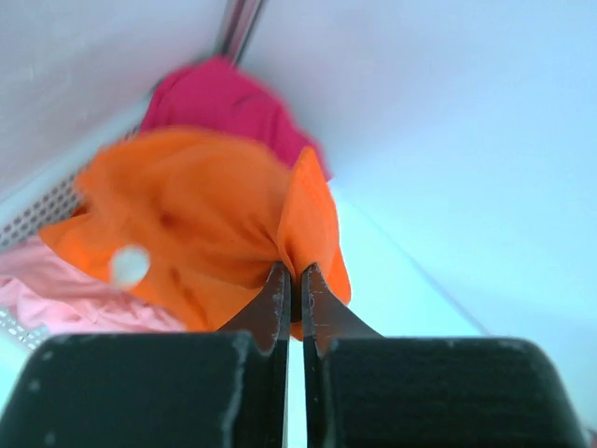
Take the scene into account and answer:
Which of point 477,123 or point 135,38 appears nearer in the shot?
point 135,38

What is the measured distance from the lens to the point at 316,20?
383 mm

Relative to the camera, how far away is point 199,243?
16.9 cm

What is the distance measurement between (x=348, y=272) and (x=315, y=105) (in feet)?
0.82

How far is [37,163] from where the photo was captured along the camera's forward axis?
329 mm

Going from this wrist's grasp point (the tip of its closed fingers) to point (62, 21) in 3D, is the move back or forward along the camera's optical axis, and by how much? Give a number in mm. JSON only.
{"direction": "forward", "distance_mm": 79}

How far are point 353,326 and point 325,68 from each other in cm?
39.6

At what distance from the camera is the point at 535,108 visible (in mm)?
321

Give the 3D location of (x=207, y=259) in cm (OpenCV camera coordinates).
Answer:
(-4.2, 1.7, 16.6)

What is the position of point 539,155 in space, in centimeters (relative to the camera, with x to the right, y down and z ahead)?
(23.2, -6.5, 35.0)

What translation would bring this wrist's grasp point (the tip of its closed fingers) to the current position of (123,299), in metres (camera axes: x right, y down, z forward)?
(-0.163, 0.054, 0.190)

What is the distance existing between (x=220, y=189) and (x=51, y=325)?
0.26 meters

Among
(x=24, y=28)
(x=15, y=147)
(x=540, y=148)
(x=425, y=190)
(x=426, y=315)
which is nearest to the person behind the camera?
(x=24, y=28)

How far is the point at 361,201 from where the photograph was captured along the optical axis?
1.868 ft

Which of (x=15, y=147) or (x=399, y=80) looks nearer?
(x=15, y=147)

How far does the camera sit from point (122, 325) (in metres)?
0.33

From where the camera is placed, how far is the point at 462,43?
1.040ft

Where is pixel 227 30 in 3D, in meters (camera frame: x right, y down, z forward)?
(-0.089, -0.233, 0.444)

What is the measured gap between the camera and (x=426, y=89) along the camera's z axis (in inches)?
14.50

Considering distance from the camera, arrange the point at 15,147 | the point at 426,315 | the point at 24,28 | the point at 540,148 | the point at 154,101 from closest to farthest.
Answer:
the point at 24,28 → the point at 15,147 → the point at 540,148 → the point at 154,101 → the point at 426,315

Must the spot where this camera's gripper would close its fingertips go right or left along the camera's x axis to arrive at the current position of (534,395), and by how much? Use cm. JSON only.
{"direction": "right", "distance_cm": 2.2}

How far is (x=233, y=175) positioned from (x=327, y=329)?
0.339 feet

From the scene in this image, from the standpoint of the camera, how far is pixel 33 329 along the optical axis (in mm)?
316

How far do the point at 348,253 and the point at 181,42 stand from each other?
0.36m

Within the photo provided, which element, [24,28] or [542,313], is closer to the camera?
[24,28]

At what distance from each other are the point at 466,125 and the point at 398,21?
0.12 m

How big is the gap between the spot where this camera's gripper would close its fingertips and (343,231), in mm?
435
